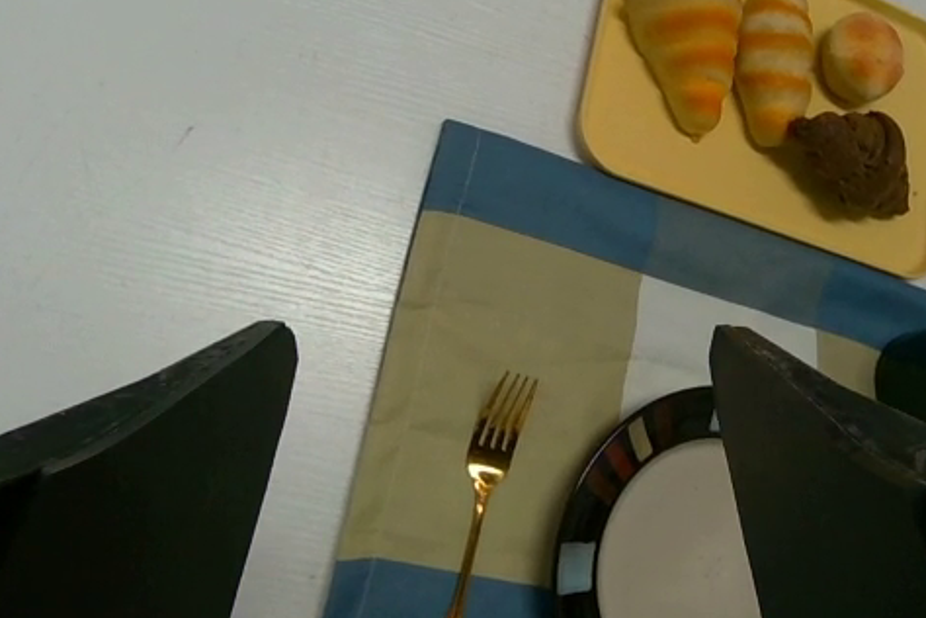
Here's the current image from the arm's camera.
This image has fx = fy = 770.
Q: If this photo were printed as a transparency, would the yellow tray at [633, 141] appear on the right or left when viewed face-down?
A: left
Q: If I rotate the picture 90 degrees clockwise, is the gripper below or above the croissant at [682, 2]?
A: above
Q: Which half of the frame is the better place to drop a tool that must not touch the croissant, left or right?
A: left
